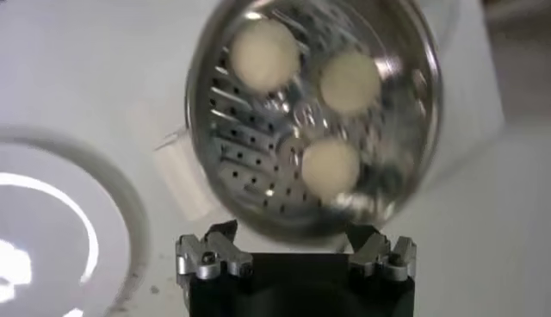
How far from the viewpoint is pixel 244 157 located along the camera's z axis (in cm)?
34.6

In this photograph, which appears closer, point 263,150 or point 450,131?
point 263,150

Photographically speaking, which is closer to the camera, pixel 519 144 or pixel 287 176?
pixel 287 176

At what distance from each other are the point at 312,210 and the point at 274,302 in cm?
26.5

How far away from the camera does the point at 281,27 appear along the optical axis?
0.978 ft

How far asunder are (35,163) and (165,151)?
0.252 meters

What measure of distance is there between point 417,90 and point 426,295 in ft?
1.597

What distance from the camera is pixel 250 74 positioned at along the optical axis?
11.67 inches

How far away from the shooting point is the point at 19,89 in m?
0.371

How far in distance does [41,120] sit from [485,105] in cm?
89.6

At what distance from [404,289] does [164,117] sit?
15.96 inches

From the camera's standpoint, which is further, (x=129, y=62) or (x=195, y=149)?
(x=129, y=62)

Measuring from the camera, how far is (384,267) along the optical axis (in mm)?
146

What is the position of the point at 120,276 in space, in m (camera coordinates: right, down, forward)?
(-0.246, 0.182, 0.435)

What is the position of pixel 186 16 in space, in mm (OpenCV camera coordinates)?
(-142, -220, 431)

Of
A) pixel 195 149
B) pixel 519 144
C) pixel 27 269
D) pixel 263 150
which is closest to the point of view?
pixel 195 149

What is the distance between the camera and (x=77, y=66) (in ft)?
1.281

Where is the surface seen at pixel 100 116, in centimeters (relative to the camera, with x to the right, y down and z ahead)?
(-26.0, -6.3, 40.8)

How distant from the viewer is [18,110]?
37.3cm

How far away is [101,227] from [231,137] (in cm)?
25.8

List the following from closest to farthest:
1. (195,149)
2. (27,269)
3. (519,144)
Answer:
(195,149) → (27,269) → (519,144)

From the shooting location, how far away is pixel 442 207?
58.1 cm

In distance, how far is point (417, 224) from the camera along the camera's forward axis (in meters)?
0.565
